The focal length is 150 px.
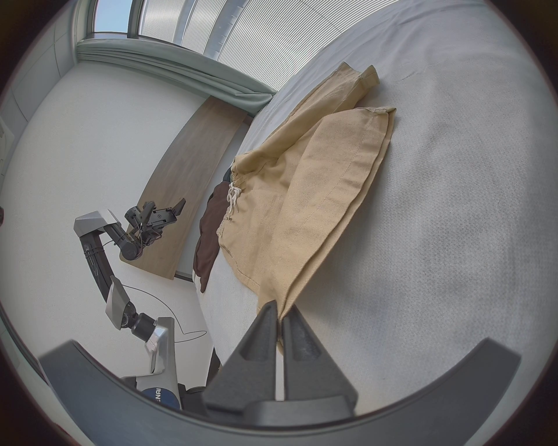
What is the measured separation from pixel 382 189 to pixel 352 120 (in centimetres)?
7.4

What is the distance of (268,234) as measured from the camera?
0.738 ft

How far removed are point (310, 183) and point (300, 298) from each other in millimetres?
105

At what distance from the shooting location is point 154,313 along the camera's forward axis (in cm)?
72.1

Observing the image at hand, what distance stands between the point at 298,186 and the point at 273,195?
13.1 cm

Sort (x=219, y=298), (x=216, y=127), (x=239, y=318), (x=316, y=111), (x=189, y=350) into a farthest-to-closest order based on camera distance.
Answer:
(x=216, y=127) > (x=189, y=350) > (x=219, y=298) > (x=239, y=318) > (x=316, y=111)

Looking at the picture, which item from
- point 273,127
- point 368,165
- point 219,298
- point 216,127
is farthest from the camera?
point 216,127

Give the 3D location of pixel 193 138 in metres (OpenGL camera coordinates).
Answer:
(-0.639, 0.639, -0.954)

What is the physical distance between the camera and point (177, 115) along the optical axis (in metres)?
0.906

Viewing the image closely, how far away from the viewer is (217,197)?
57.8 centimetres

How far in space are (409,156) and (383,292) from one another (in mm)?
104

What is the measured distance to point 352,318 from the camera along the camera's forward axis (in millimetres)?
87

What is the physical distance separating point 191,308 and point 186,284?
0.588 ft

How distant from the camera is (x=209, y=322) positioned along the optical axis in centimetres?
32.5

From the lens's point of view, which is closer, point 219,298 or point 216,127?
point 219,298

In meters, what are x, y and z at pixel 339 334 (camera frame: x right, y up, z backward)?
(0.044, -0.080, -0.089)

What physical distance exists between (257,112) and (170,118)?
28.69 inches

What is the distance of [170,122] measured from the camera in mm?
878

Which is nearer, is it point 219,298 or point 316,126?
point 316,126

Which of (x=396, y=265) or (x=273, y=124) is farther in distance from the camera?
(x=273, y=124)

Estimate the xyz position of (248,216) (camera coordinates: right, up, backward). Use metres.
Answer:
(-0.066, 0.015, -0.331)

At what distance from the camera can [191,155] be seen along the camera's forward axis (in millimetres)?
940

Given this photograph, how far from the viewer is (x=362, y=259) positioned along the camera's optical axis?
0.101 metres
